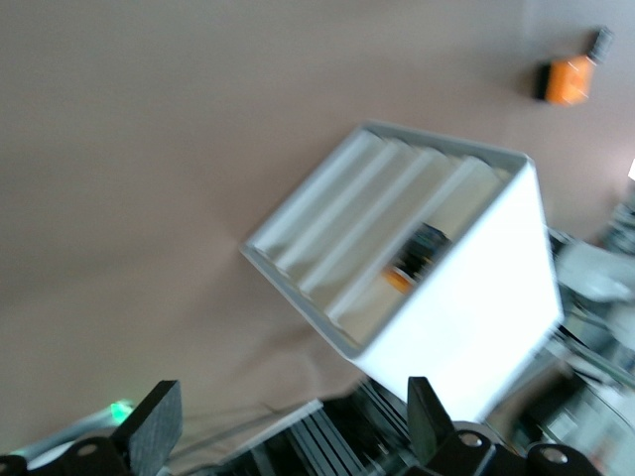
Right or left: which way to slide the gripper toward the top drawer located at (416, 252)?
Answer: right
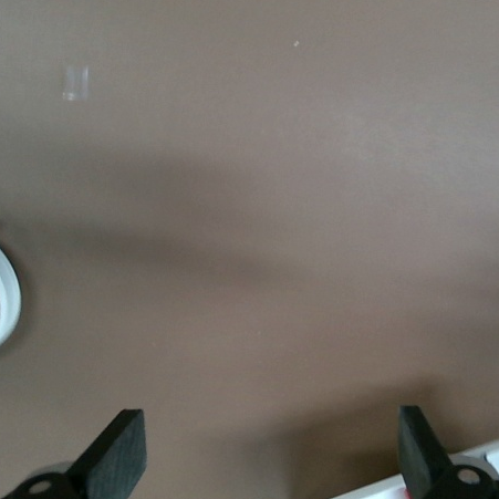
Right or left: which way to slide the gripper toward the white curved hook located at (10, 299)?
Answer: left
